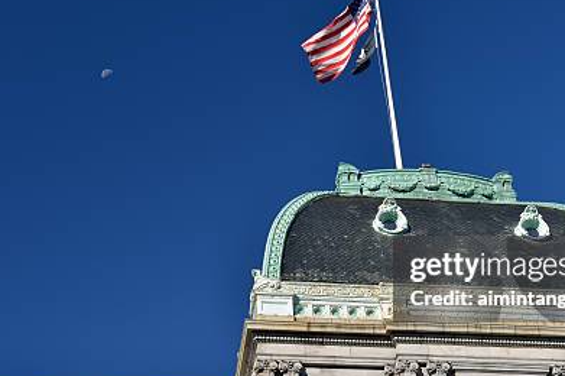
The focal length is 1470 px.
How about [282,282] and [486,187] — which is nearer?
[282,282]

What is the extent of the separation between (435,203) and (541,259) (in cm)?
530

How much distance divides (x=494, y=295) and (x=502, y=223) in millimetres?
5565

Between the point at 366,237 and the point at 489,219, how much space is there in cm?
522

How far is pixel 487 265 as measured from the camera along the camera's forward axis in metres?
49.2

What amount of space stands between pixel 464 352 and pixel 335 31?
1737 centimetres

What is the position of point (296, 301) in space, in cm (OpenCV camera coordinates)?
(46, 362, 4677)

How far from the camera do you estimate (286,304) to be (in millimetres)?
46370

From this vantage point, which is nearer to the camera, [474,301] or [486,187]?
[474,301]

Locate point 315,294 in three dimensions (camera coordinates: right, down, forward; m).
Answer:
(1.07, 3.42, 47.19)

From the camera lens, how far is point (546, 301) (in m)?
47.7

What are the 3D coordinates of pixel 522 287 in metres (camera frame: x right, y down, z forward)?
(7.92, 3.27, 48.23)

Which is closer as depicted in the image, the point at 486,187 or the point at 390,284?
the point at 390,284

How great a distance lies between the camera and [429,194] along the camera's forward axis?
54.7 meters

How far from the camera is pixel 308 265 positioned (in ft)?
160

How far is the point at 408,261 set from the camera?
49122 millimetres

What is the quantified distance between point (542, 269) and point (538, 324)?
365 cm

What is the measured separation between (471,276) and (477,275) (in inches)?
10.4

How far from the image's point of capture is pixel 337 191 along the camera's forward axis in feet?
178

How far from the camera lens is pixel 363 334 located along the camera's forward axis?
4560 centimetres

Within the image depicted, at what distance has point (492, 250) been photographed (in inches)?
1976
